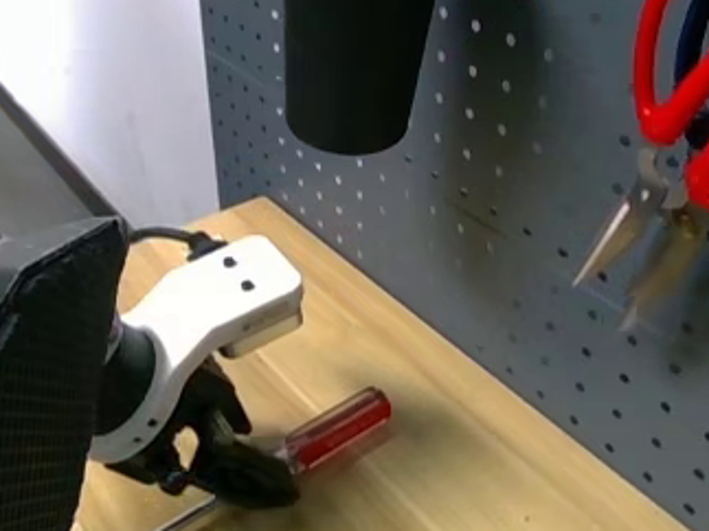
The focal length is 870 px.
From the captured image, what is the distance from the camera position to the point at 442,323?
1.867 feet

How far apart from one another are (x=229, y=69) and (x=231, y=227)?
130mm

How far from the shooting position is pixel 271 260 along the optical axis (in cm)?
41.2

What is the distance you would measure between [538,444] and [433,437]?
0.06m

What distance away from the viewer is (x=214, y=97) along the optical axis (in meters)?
0.74

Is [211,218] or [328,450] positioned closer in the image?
[328,450]

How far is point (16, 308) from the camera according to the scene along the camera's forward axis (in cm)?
7.4

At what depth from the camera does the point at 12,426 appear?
0.07 meters

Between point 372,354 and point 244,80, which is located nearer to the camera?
point 372,354

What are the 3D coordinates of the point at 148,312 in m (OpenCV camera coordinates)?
(-0.095, 0.021, 0.399)

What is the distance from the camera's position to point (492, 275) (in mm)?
506

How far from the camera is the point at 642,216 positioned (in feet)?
1.16

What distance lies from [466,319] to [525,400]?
0.198 feet

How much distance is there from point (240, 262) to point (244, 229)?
0.26m

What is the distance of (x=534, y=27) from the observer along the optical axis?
15.59 inches

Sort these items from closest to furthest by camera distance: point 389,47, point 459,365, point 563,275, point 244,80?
point 389,47, point 563,275, point 459,365, point 244,80

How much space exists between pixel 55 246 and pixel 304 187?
578 mm

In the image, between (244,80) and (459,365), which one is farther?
(244,80)

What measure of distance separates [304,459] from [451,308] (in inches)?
5.50

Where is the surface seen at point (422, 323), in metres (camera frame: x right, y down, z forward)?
(0.045, 0.038, 0.582)

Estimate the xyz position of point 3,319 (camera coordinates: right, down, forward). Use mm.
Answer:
(-30, 5, 73)

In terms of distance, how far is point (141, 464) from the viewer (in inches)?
16.15

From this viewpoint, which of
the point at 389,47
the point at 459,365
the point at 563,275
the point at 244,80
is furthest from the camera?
the point at 244,80
